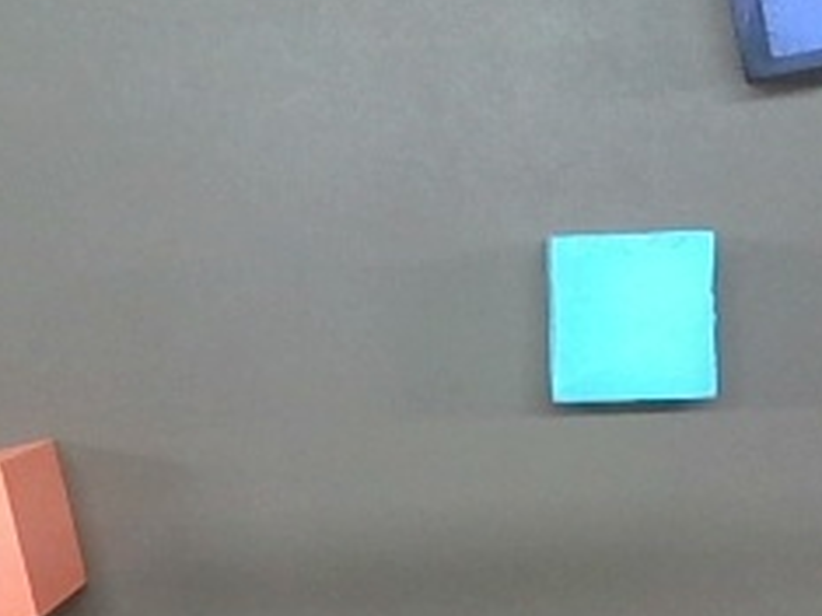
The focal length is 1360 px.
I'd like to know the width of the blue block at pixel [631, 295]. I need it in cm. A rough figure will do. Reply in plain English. The blue block at pixel [631, 295] is approximately 6 centimetres in width.
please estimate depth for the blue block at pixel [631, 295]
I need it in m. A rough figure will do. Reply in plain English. The camera is separated from the blue block at pixel [631, 295] by 0.49 metres.
